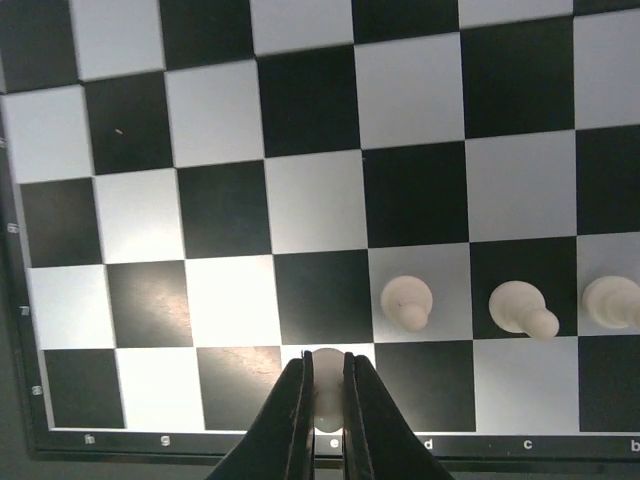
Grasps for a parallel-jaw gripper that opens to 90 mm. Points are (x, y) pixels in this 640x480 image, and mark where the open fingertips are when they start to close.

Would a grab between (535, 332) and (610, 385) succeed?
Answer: No

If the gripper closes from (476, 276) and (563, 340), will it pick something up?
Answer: Yes

